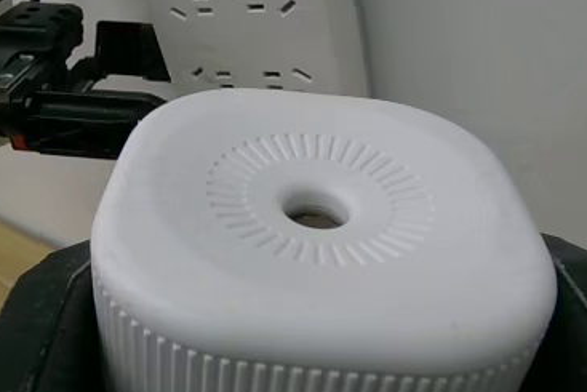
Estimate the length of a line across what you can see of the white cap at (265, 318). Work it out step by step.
True span ≈ 4.9 cm
Edge pixels: (96, 305), (538, 341)
Span in pixels = √((538 − 96)² + (341 − 305)²) = 443 px
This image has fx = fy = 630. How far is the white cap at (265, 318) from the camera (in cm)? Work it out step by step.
Depth = focal length × true span ÷ span in pixels = 630 × 4.9 ÷ 443 = 7.0 cm
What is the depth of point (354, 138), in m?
0.098
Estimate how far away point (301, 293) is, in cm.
6.7
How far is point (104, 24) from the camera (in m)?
0.292
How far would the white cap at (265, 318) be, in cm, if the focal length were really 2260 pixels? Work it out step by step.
Depth = focal length × true span ÷ span in pixels = 2260 × 4.9 ÷ 443 = 25.0 cm
